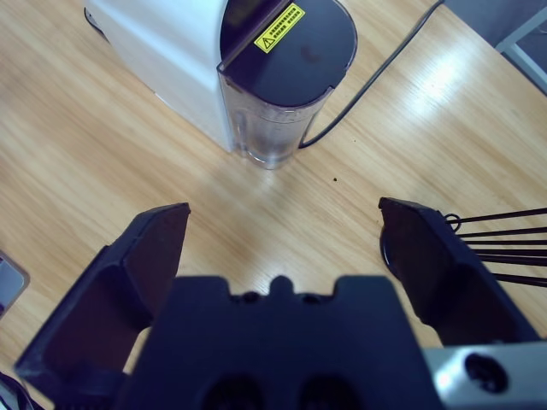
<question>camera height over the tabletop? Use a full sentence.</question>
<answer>The lens's height over the tabletop is 33.6 cm.</answer>
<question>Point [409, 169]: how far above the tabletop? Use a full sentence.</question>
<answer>Measured up from the tabletop, point [409, 169] is at 0.0 cm.</answer>
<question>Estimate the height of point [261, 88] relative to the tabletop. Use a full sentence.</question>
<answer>Point [261, 88] is 16.8 cm above the tabletop.</answer>
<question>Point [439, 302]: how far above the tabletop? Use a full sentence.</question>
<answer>Measured up from the tabletop, point [439, 302] is at 26.0 cm.</answer>
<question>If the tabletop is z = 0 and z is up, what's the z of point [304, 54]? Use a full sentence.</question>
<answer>Measured up from the tabletop, point [304, 54] is at 16.8 cm.</answer>
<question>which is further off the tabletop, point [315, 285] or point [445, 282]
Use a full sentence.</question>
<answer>Of point [315, 285] and point [445, 282], point [445, 282] is higher.</answer>
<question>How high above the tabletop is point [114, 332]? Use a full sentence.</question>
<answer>Measured up from the tabletop, point [114, 332] is at 25.6 cm.</answer>
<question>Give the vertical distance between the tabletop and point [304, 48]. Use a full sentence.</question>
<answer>Point [304, 48] is 16.8 cm above the tabletop.</answer>
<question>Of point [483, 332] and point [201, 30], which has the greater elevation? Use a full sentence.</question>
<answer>Of point [483, 332] and point [201, 30], point [483, 332] is higher.</answer>
